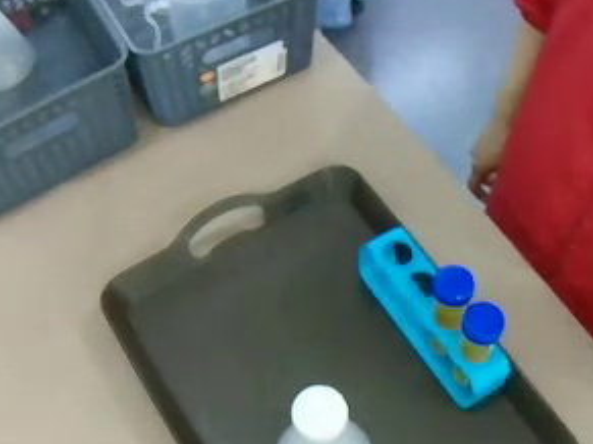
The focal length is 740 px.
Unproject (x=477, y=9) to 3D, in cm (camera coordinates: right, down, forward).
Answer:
(57.2, -71.0, 232.2)

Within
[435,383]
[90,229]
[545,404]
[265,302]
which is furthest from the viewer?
[90,229]

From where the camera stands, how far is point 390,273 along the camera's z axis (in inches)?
25.36

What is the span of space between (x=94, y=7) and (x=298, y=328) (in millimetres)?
413

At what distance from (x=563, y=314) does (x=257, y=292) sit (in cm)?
29.5

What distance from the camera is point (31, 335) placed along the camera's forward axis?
69.6 cm

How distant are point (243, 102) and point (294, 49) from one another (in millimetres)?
84

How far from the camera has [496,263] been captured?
0.71 meters

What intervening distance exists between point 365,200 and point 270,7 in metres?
0.23

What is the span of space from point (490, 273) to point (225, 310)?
0.26m

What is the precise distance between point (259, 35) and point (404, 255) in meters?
0.30

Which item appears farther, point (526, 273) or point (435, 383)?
point (526, 273)

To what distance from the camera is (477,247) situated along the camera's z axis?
72.5cm

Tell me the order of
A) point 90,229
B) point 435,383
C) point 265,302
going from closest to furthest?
point 435,383, point 265,302, point 90,229

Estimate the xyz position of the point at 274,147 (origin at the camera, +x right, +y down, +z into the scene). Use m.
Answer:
(-0.025, -0.082, 0.811)

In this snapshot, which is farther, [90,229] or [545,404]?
[90,229]

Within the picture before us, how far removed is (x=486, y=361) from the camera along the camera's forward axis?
58.8 centimetres

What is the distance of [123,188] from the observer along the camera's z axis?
790 millimetres

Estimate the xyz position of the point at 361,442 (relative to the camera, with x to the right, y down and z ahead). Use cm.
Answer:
(4.8, 17.0, 55.2)

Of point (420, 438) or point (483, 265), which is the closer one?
point (420, 438)

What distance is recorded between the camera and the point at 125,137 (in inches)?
31.67

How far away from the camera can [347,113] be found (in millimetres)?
835

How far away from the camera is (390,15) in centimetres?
230.1
